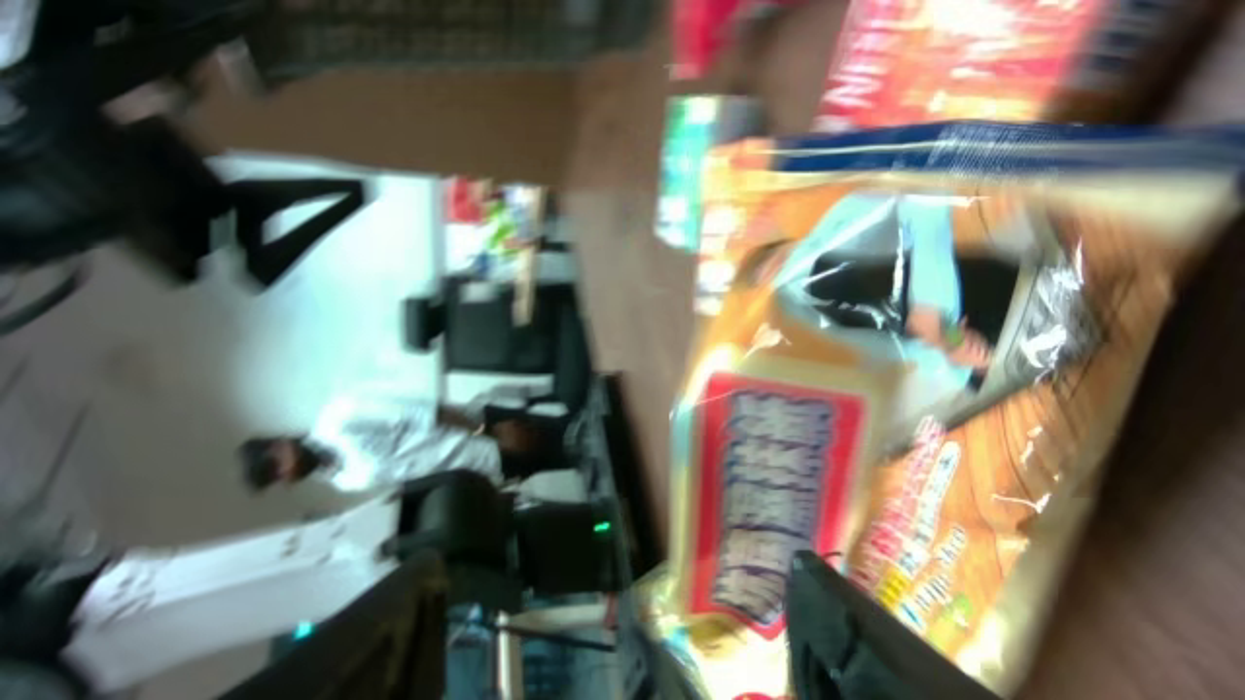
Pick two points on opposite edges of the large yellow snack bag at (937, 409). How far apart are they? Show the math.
True size ≈ 9.7 cm
Endpoints: (687, 377), (1115, 432)
Size in the image = √((1115 − 687)² + (432 − 377)²) = 432 px
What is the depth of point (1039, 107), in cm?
12.4
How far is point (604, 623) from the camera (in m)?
0.438
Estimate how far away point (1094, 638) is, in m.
0.134
